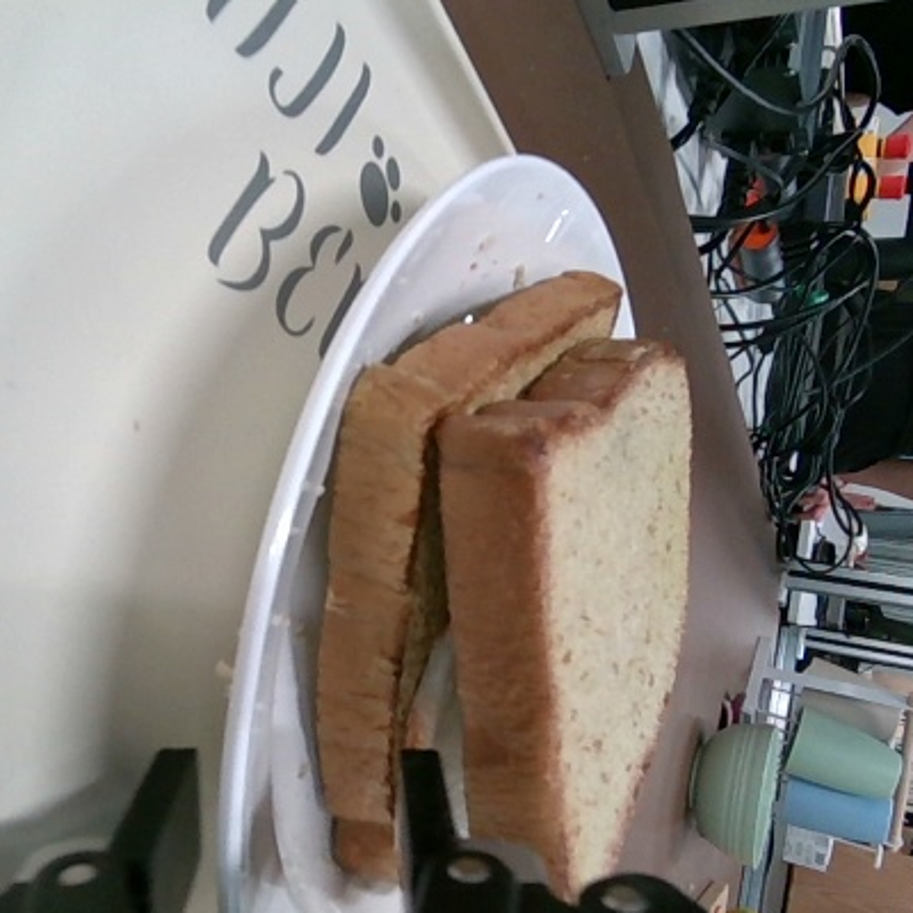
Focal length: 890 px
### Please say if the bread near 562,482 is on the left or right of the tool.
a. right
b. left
a. right

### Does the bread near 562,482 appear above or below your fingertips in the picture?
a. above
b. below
a. above

